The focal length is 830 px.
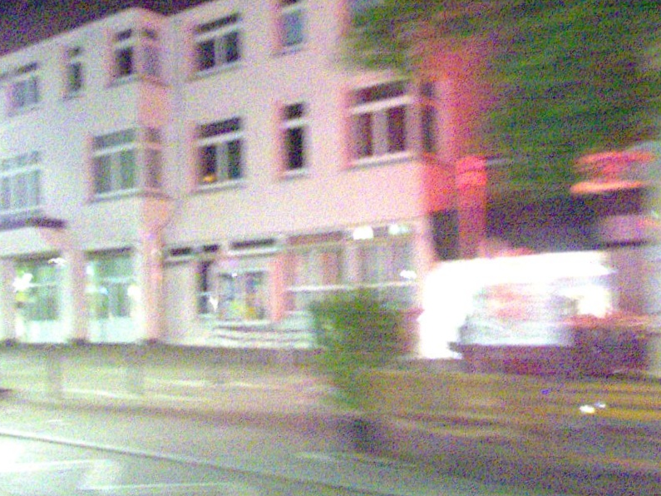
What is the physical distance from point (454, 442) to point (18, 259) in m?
25.6

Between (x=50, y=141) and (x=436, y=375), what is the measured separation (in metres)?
26.7

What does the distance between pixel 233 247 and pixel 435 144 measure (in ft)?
25.5

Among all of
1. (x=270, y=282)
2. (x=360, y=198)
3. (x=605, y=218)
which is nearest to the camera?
(x=605, y=218)

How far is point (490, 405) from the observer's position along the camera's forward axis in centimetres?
704

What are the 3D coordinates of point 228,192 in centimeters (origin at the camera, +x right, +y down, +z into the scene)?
(-338, -177, 2769)

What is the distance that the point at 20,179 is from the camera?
32.8m

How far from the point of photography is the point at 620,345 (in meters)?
11.3

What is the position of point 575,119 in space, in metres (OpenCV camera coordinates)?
(1.92, -0.97, 6.54)

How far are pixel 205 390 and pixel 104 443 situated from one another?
600 centimetres

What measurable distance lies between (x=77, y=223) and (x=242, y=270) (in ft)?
23.5

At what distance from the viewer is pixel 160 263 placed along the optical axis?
28.8m

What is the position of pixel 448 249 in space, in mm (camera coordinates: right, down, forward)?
(3197, 48, 22475)

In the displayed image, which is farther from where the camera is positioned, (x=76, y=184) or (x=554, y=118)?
(x=76, y=184)

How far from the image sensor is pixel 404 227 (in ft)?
76.7

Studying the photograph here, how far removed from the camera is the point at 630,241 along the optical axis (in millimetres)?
16957

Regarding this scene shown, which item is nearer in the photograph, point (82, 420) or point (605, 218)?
point (82, 420)

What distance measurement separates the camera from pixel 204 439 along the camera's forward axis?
9.83 m

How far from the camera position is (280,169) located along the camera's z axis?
26.2m

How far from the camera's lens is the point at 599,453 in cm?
819

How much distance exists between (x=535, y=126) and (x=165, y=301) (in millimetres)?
22810

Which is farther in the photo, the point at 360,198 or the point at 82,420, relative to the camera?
the point at 360,198

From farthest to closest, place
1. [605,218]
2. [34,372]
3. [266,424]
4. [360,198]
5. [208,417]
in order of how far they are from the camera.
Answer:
[360,198]
[34,372]
[605,218]
[208,417]
[266,424]
